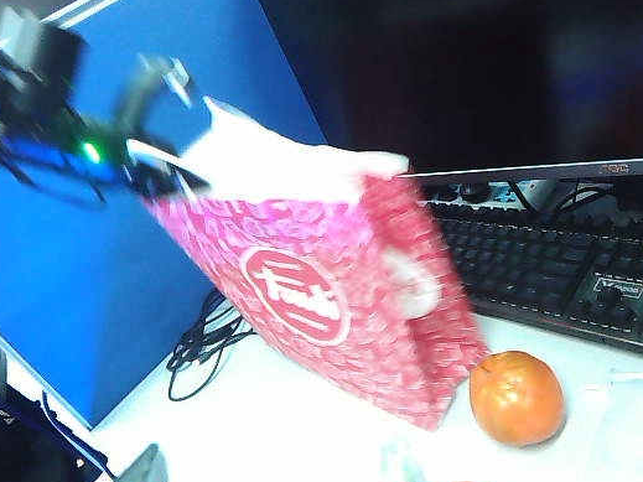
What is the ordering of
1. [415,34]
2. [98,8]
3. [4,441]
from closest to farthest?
[415,34], [98,8], [4,441]

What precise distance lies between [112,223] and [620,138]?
0.606 meters

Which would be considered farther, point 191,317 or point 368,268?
point 191,317

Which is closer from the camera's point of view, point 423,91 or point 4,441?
point 423,91

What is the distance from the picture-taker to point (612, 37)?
423mm

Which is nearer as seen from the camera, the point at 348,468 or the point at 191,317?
the point at 348,468

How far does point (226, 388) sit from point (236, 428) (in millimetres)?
73

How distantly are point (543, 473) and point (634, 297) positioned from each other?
17.7cm

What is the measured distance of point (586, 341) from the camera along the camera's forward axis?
0.534 m

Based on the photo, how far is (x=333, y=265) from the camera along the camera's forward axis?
17.09 inches

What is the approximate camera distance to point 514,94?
49.9 cm

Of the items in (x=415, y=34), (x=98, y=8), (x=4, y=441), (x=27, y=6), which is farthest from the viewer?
(x=4, y=441)

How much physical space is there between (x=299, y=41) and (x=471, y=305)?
1.114ft

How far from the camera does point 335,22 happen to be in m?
0.552

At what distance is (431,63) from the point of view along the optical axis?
0.523 metres

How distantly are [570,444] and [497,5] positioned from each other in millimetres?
362

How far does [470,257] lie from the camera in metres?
0.648

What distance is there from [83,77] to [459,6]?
0.480m

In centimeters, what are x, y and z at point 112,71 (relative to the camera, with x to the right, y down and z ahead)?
(-27.2, -22.1, 73.4)

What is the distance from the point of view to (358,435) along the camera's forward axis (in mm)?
568

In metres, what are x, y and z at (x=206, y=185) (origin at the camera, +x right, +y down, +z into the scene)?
(-0.104, -0.050, 0.508)

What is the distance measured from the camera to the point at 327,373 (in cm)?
60.9

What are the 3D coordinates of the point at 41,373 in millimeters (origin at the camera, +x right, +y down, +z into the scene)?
(-355, 168, 724)
